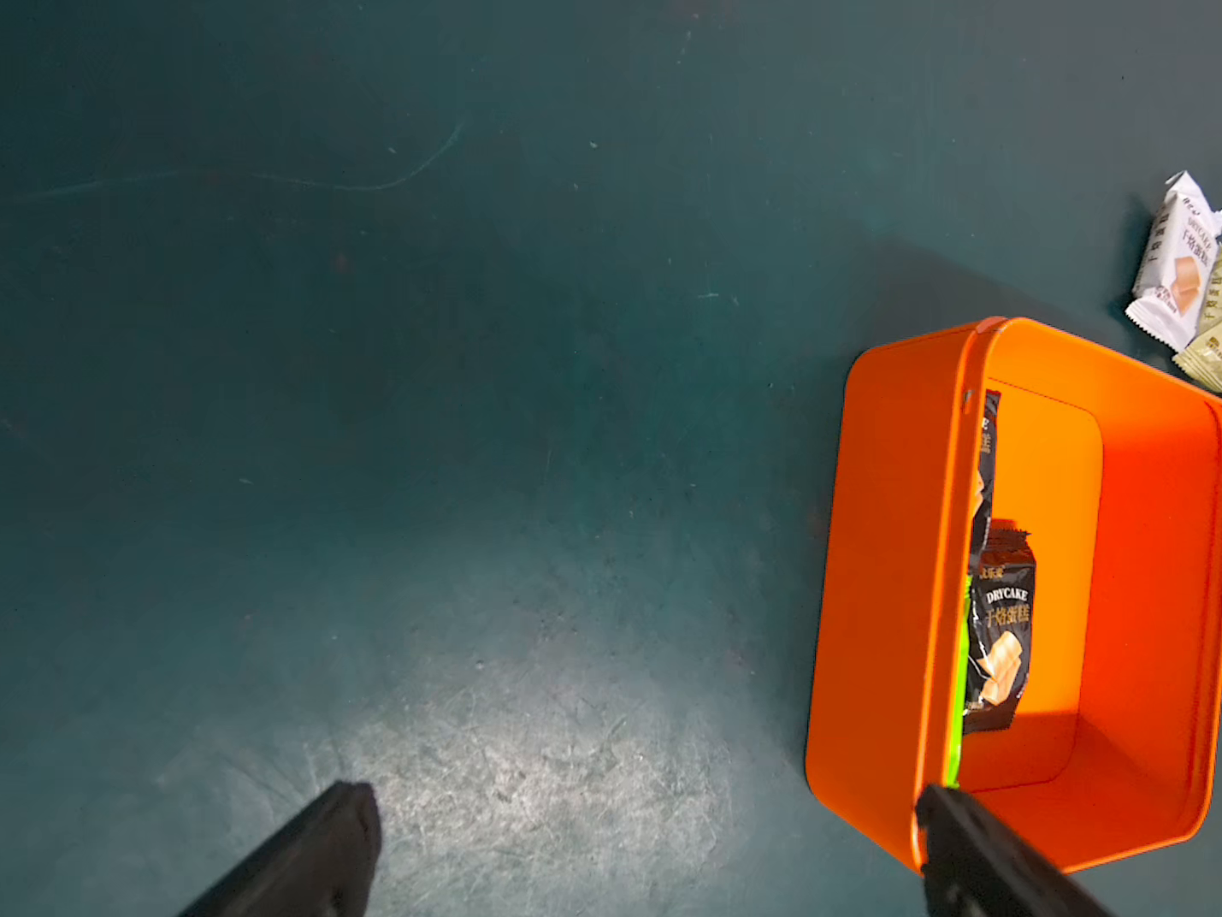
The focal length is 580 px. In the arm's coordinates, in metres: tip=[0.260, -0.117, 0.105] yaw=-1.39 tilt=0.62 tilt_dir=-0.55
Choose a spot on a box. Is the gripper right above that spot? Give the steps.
Box: pixel (884, 550)
Spot straight below the gripper: (521, 667)
Gap right in the picture: about 0.122 m
Gap up in the picture: about 0.033 m
Picture right, in the arm's axes = (cos(yaw), sin(yaw)) = (cos(-1.39), sin(-1.39)) = (0.180, -0.984)
Picture up, in the arm's axes = (-sin(yaw), cos(yaw)) = (0.984, 0.180)
Move = gap right * picture right + gap up * picture up = 0.122 * (0.180, -0.984) + 0.033 * (0.984, 0.180) = (0.054, -0.114) m
New position = tip + move = (0.260, -0.117) + (0.054, -0.114) = (0.314, -0.231) m
Distance to move = sqrt(0.054^2 + (-0.114)^2) = 0.126 m
Lined up (within 0.02 m)? 0.126 >= 0.02, so no
